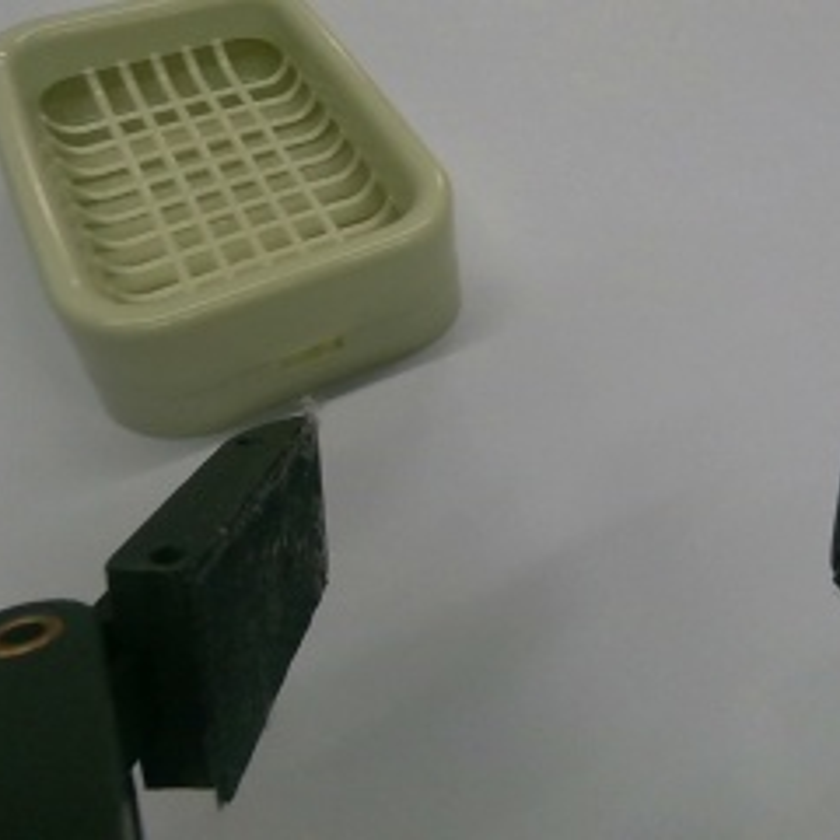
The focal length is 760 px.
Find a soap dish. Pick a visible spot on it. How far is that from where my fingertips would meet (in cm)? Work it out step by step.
Where the fingertips would meet: at (565, 470), depth ≈ 11.4 cm
Soap dish: at (218, 204), depth ≈ 18.5 cm
Forward = object depth − fingertip depth = 18.5 − 11.4 = 7.1 cm
Right of the fingertips ≈ -7.9 cm
Down from the fingertips ≈ -6.0 cm
Distance = √(forward² + right² + down²) = √(7.1² + (-7.9)² + (-6.0)²) = 12.2 cm
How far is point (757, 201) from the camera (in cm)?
21.8
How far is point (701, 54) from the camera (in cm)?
26.4
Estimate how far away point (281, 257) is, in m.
0.173
